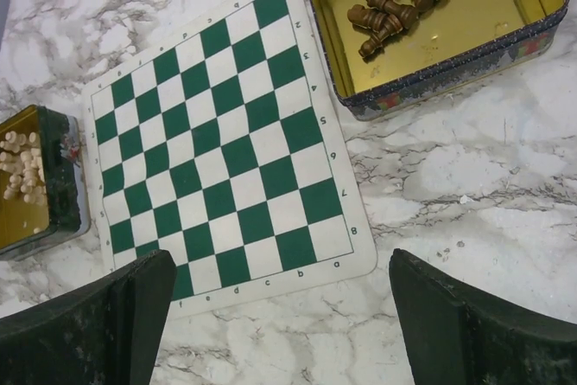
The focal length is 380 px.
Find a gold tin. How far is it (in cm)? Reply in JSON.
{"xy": [2, 221], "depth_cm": 53.5}
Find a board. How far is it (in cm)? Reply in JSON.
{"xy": [223, 185], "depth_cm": 40.9}
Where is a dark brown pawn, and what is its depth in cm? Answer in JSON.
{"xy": [391, 28], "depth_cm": 33.5}
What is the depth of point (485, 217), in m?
0.31
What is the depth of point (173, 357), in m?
0.42
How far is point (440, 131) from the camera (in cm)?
32.6
